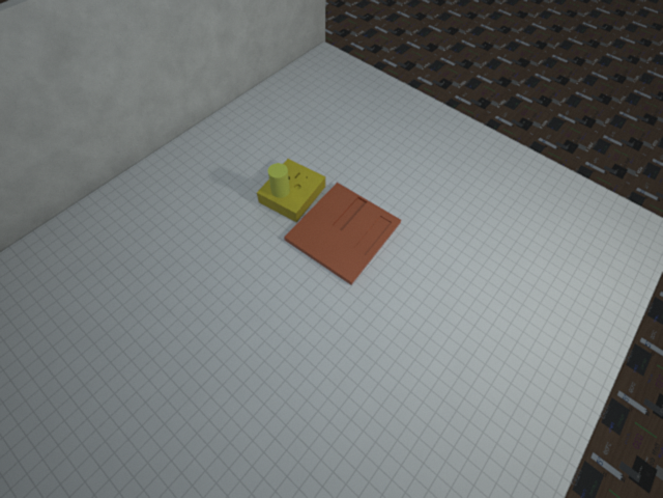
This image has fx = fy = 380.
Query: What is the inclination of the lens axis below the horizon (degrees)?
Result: 59
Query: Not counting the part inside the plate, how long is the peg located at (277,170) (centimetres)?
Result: 6.5
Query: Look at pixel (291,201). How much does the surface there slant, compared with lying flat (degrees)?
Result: 0
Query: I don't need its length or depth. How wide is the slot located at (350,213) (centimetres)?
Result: 2.5
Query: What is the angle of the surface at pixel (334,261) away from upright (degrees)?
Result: 89
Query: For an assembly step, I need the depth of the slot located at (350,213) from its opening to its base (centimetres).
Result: 0.7
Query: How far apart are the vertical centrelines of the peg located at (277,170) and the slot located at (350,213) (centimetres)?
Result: 16.1
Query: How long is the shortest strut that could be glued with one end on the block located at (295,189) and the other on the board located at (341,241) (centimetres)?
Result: 0.7
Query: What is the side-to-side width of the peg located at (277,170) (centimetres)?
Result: 4.1
